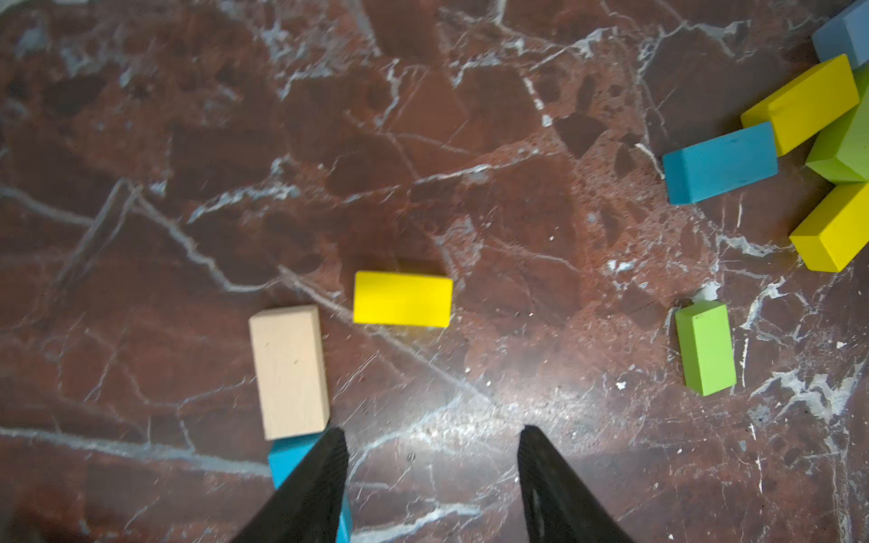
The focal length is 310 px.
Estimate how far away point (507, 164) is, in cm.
17.2
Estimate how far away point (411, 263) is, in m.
0.170
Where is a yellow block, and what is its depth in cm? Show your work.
Pixel: (402, 299)
Edge pixels: (354, 296), (451, 302)
Size in the image = √((451 − 354)² + (302 − 296)²) = 97 px
Actual size ≈ 5.0 cm
Distance = focal length × actual size ÷ size in the image = 310 × 5.0 ÷ 97 = 16.0 cm
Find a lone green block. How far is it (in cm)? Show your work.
Pixel: (705, 347)
Edge pixels: (699, 302), (713, 393)
Size in the image = √((713 − 699)² + (393 − 302)²) = 92 px
Actual size ≈ 5.4 cm
Distance = focal length × actual size ÷ size in the image = 310 × 5.4 ÷ 92 = 18.2 cm
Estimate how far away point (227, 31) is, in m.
0.148
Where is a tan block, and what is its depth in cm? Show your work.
Pixel: (288, 371)
Edge pixels: (282, 308), (298, 436)
Size in the image = √((298 − 282)² + (436 − 308)²) = 129 px
Actual size ≈ 6.2 cm
Distance = focal length × actual size ÷ size in the image = 310 × 6.2 ÷ 129 = 14.9 cm
